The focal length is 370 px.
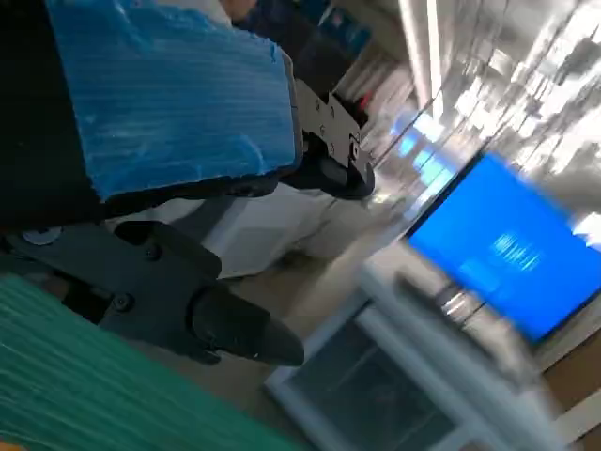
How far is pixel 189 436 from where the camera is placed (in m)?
0.328

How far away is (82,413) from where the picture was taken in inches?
11.34

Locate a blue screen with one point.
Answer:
[498, 249]

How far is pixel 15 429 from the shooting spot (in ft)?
0.832

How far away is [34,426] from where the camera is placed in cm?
26.2

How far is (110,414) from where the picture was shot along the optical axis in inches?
11.83

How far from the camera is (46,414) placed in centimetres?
27.2

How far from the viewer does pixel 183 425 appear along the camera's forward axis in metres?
0.333
